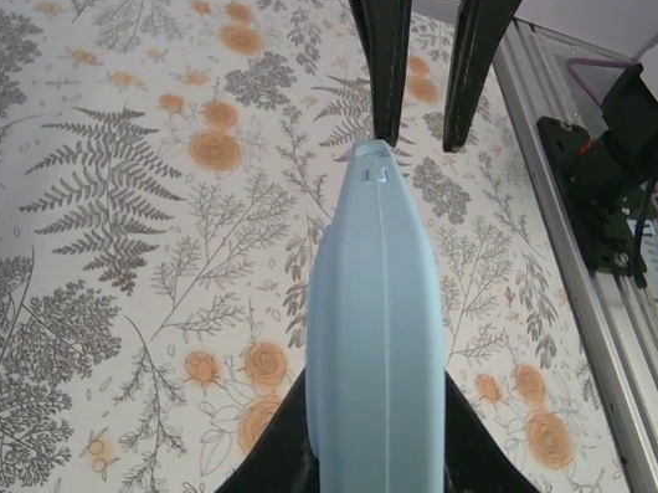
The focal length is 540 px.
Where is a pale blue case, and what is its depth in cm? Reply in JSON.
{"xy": [376, 332], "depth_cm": 6.7}
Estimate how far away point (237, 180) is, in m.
0.417
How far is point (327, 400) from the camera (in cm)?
6.7
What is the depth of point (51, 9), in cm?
44.9
